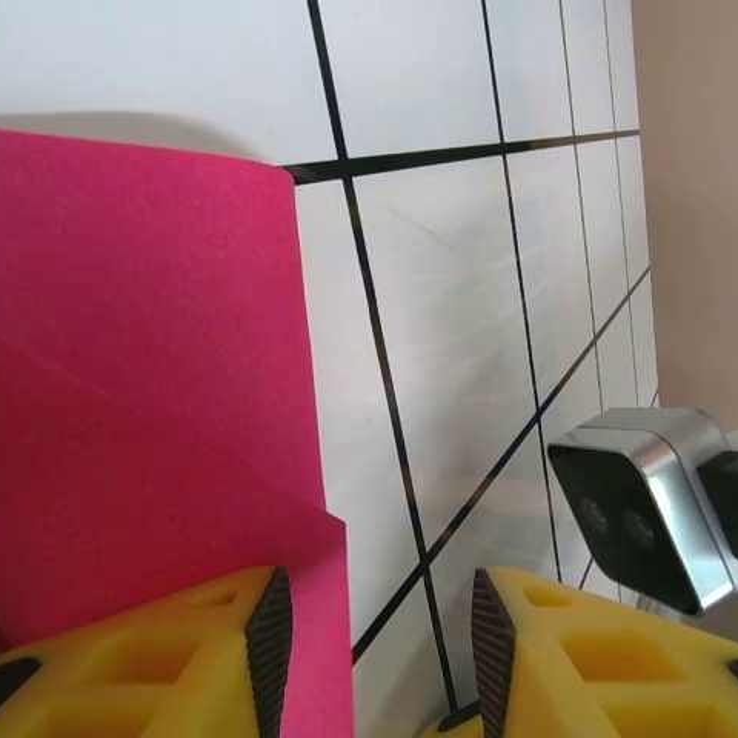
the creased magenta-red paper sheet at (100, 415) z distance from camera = 77 mm
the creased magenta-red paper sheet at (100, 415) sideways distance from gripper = left: 36 mm
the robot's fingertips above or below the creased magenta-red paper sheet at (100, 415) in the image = below
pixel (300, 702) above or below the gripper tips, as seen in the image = below
